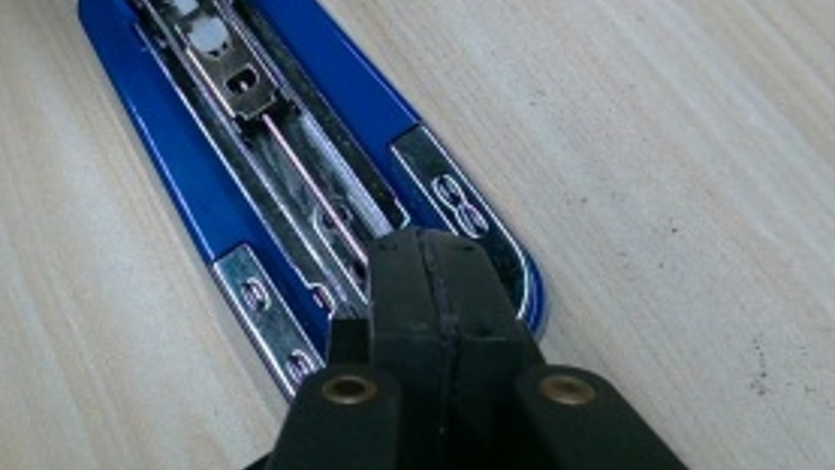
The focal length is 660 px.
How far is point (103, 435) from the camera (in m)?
0.143
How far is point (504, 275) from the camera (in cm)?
12.5
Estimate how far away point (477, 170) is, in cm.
14.7
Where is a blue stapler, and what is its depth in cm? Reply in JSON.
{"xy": [305, 164], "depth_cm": 13.7}
